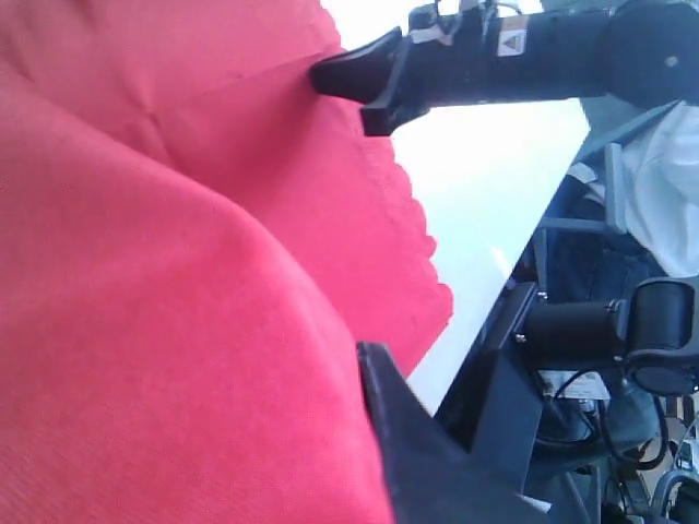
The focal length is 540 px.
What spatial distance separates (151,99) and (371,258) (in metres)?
0.210

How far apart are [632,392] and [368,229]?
1.020ft

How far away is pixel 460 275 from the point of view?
0.543 m

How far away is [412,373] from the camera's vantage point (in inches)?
18.35

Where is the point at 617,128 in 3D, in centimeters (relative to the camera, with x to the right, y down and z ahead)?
(63.3, -25.7, 127.2)

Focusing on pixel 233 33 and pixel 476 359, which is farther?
pixel 476 359

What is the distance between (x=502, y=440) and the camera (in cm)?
54.7

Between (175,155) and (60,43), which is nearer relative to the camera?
(60,43)

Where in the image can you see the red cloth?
(165, 306)

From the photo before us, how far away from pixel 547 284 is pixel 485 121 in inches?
30.60

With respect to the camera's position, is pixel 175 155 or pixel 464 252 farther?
pixel 464 252

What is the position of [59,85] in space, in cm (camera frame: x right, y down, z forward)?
(-15.3, -8.1, 28.9)

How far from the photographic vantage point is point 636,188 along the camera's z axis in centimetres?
118.1

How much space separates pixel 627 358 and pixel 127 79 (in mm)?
452

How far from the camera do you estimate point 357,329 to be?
425mm

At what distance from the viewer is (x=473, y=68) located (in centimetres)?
34.8

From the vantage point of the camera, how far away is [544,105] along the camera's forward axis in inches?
29.60

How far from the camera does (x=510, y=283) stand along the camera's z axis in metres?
0.624
